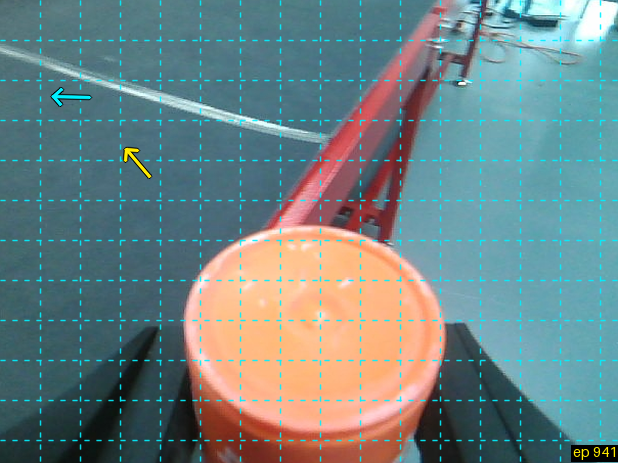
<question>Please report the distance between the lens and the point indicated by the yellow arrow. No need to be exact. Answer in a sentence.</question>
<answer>Relative to the camera, the point indicated by the yellow arrow sits at a depth of 27 inches.</answer>
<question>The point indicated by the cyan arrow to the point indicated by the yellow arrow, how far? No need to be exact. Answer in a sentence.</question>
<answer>The real-world distance between the point indicated by the cyan arrow and the point indicated by the yellow arrow is approximately 8 inches.</answer>
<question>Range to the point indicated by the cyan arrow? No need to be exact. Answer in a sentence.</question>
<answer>The camera sees the point indicated by the cyan arrow at a depth of 30 inches.</answer>
